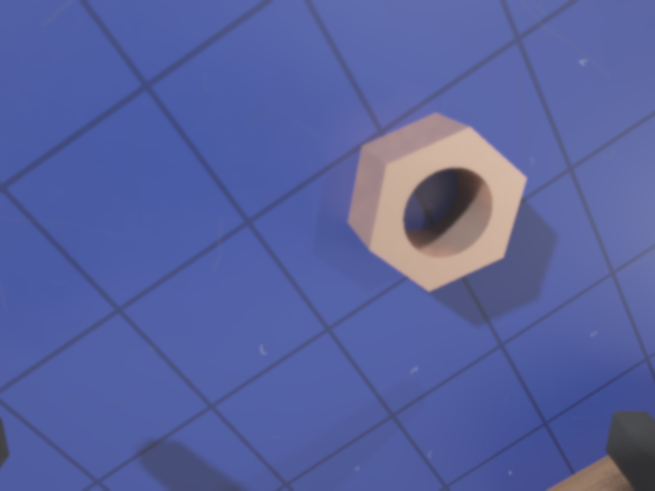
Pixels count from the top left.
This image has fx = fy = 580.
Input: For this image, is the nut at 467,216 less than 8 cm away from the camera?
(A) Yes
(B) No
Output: B
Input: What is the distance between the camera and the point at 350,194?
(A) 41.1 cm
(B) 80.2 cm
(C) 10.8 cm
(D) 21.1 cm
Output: C
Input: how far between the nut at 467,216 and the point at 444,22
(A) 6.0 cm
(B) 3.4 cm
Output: B
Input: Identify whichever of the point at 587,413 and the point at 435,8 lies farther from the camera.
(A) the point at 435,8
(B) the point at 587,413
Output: B
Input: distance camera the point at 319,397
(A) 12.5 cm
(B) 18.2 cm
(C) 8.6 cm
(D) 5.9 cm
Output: A
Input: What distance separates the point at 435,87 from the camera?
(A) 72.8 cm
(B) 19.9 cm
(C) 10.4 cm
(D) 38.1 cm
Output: C
